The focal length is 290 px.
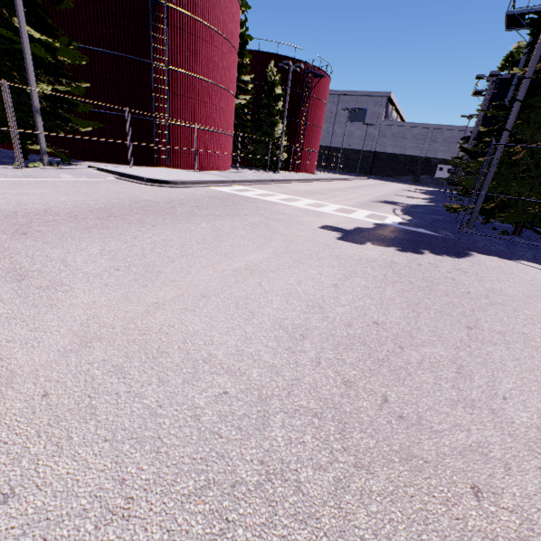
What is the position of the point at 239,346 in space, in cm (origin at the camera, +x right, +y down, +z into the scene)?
(-33, 83, 311)

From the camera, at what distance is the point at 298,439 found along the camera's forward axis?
2156 mm

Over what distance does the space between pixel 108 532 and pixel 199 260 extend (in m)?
4.18

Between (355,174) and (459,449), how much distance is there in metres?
68.8

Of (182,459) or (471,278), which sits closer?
(182,459)

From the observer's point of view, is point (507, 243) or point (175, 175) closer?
point (507, 243)

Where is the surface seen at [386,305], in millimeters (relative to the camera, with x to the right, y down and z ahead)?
(1828, 550, 4508)

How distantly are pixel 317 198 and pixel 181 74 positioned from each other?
12.6 metres

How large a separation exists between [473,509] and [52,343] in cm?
368

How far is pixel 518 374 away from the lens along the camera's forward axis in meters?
3.22

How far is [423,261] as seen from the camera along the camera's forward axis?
7102 mm

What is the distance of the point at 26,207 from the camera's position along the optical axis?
7274 millimetres

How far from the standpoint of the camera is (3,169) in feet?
37.8

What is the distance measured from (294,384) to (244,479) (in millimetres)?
966

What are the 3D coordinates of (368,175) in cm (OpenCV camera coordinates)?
(2153, -2063, 6355)

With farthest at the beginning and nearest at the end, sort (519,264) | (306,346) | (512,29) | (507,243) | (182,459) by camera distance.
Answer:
(512,29)
(507,243)
(519,264)
(306,346)
(182,459)

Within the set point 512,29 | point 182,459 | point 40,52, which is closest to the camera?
point 182,459

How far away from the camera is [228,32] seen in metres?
21.7

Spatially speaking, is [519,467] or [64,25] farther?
[64,25]

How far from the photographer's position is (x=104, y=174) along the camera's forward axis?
1411 centimetres

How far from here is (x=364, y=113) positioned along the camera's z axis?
201 ft

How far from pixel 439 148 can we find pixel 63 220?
66472mm

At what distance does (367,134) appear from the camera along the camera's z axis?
203 feet
